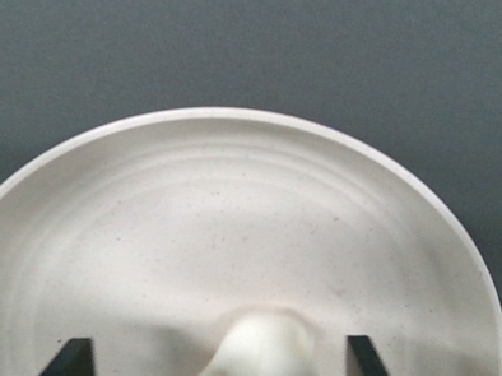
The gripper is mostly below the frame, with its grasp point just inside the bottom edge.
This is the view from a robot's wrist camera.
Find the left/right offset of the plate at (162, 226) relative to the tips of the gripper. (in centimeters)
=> Left 2.2cm.
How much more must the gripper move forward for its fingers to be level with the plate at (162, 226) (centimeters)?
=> 1.5cm.
